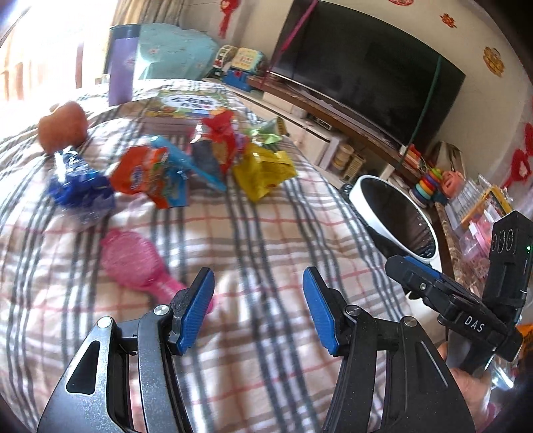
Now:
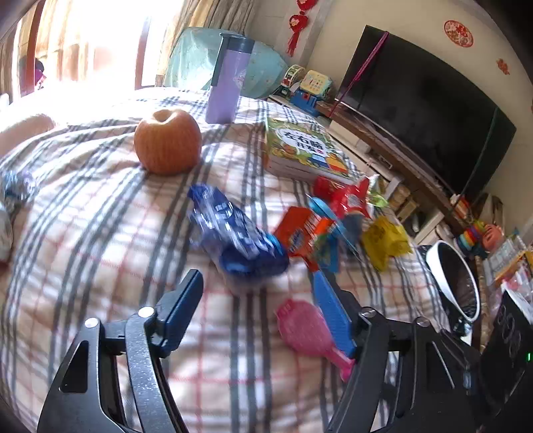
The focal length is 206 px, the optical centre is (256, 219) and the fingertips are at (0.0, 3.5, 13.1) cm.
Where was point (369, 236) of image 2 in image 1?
[243, 168]
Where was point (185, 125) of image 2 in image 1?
[67, 110]
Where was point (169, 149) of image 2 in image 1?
[56, 132]
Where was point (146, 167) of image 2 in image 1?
[47, 153]
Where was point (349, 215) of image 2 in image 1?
[197, 144]
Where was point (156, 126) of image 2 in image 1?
[47, 116]
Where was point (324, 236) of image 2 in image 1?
[159, 166]
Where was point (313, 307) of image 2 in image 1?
[142, 237]
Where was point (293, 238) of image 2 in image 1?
[135, 177]
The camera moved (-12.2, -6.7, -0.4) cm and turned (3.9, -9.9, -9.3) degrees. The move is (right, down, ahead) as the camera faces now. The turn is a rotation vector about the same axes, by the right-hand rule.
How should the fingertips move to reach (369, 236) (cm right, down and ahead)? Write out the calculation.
Same point in image 1: (243, 168)
Lens distortion: too large to triangulate
Estimated depth ~ 25.0 cm
Right of the camera ~ 15.4 cm
Down from the camera ~ 2.4 cm
From the fingertips = (right, down, depth) - fingertips = (15.4, 2.4, 25.0) - (0.0, 3.5, 13.1) = (15.4, -1.1, 11.9) cm
Would closing now pinch that exact spot? no
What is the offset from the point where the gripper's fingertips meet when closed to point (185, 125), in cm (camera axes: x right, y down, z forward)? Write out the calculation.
Same point in image 1: (67, 110)
Lens distortion: too large to triangulate
Estimated depth ~ 22.4 cm
Right of the camera ~ -8.8 cm
Down from the camera ~ -11.6 cm
From the fingertips = (right, down, depth) - fingertips = (-8.8, -11.6, 22.4) - (0.0, 3.5, 13.1) = (-8.8, -15.1, 9.3) cm
Would closing now pinch that exact spot? no
